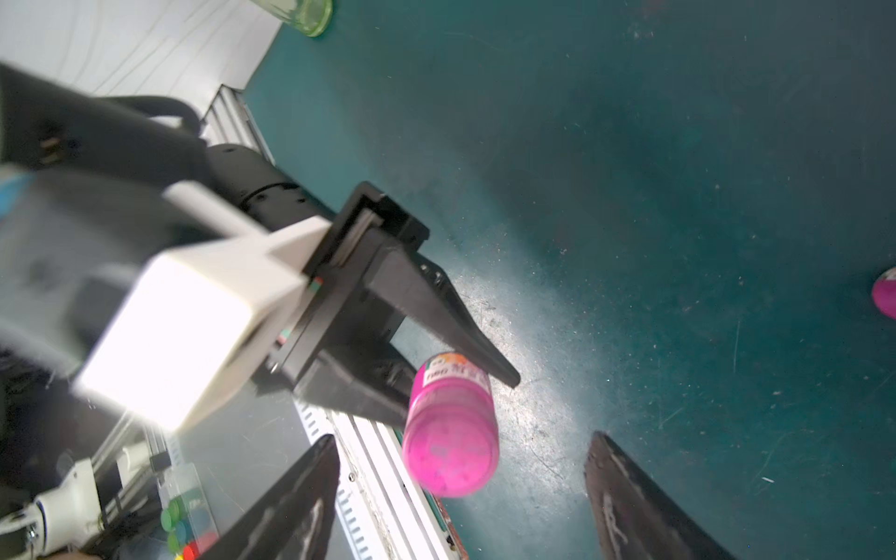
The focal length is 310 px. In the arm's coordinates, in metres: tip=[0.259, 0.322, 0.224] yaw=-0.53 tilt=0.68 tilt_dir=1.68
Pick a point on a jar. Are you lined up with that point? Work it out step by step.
Jar: pixel (451, 426)
Going straight down, the gripper lands at: (473, 437)
Gap right in the picture ≈ -0.006 m
Gap up in the picture ≈ 0.003 m
Picture right, in the arm's axes = (cos(yaw), sin(yaw)) = (cos(-0.53), sin(-0.53)) = (0.863, -0.506)
Picture up, in the arm's axes = (-sin(yaw), cos(yaw)) = (0.506, 0.863)
Move = gap right × picture right + gap up × picture up = -0.006 × (0.863, -0.506) + 0.003 × (0.506, 0.863) = (-0.004, 0.006) m
New position = tip + move = (0.259, 0.322) + (-0.004, 0.006) = (0.255, 0.328) m
Distance to move = √((-0.004)² + 0.006²) = 0.007 m
Lined up (within 0.02 m)? 0.007 < 0.02, so yes
